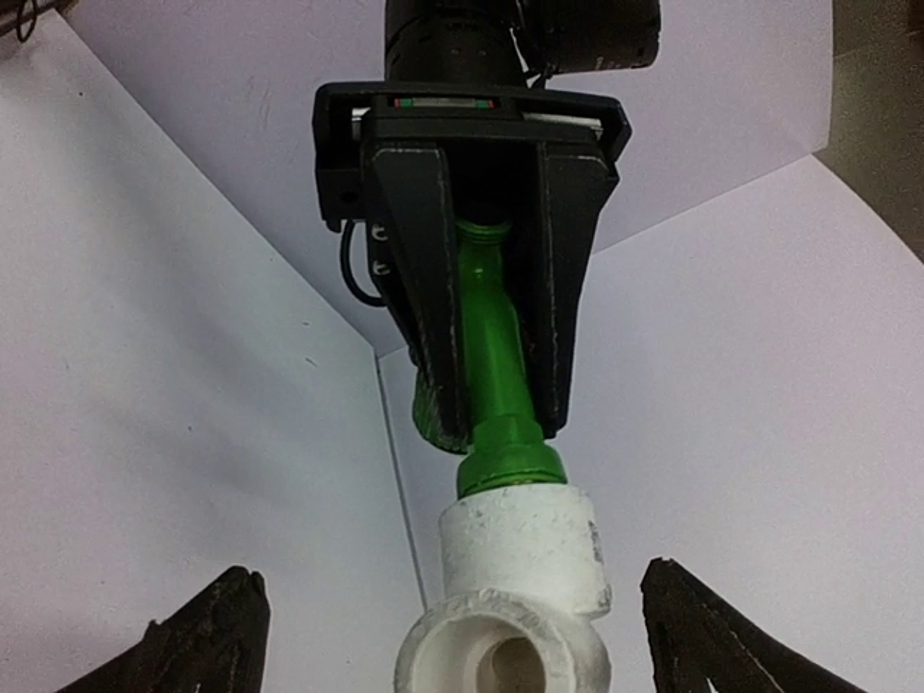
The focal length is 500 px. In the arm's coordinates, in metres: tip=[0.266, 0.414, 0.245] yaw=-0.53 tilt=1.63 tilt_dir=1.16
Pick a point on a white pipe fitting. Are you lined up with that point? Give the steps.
White pipe fitting: pixel (524, 581)
Spot straight below the gripper: (462, 595)
Offset right in the picture ~ -0.005 m (as if seen from straight overhead; perspective puts the point's pixel right of the landing spot)
Offset up in the picture ~ -0.006 m (as if seen from straight overhead; perspective puts the point's pixel above the landing spot)
Picture right, in the arm's axes = (cos(yaw), sin(yaw)) = (cos(-0.53), sin(-0.53)) = (0.863, -0.506)
Picture up, in the arm's axes = (-sin(yaw), cos(yaw)) = (0.506, 0.863)
Move = offset right * picture right + offset up * picture up = -0.005 * (0.863, -0.506) + (-0.006) * (0.506, 0.863) = (-0.007, -0.003) m
New position = tip + move = (0.266, 0.414) + (-0.007, -0.003) = (0.259, 0.411) m
Distance to move = sqrt((-0.007)**2 + (-0.003)**2) = 0.008 m
Lined up (within 0.02 m)? 0.008 < 0.02, so yes
